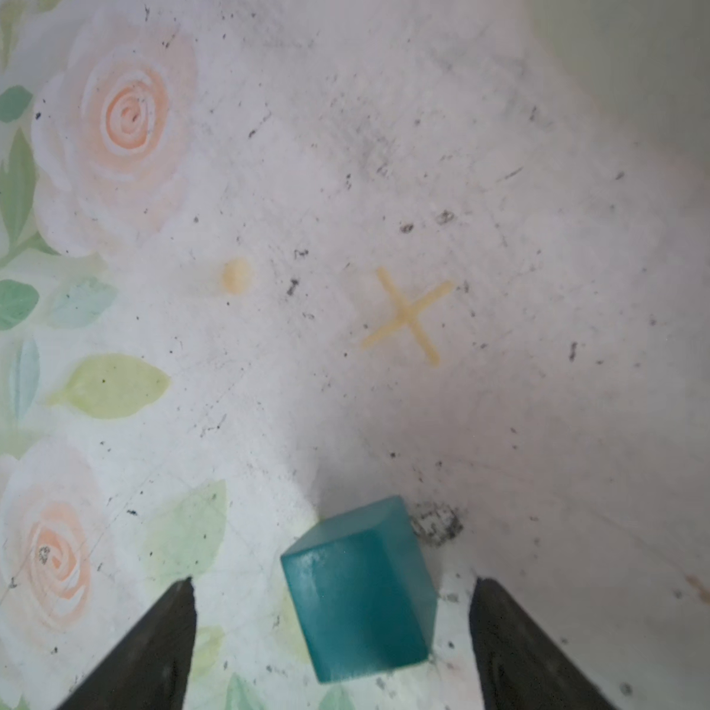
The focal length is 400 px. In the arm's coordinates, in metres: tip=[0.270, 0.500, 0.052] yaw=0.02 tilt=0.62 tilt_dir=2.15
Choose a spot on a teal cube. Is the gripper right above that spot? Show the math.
Teal cube: at (358, 578)
Where the gripper would land: (333, 598)
Error right in the image ~ 0.006 m
Error up in the image ~ 0.005 m
Image right, in the arm's axes = (cos(yaw), sin(yaw)) = (cos(0.02), sin(0.02)) = (1.000, 0.020)
Image up, in the arm's axes = (-sin(yaw), cos(yaw)) = (-0.020, 1.000)
Move = error right * image right + error up * image up = 0.006 * (1.000, 0.020) + 0.005 * (-0.020, 1.000) = (0.006, 0.005) m
New position = tip + move = (0.270, 0.500) + (0.006, 0.005) = (0.276, 0.505) m
Length of the move = sqrt(0.006**2 + 0.005**2) = 0.008 m
Lined up (within 0.02 m)? 0.008 < 0.02, so yes
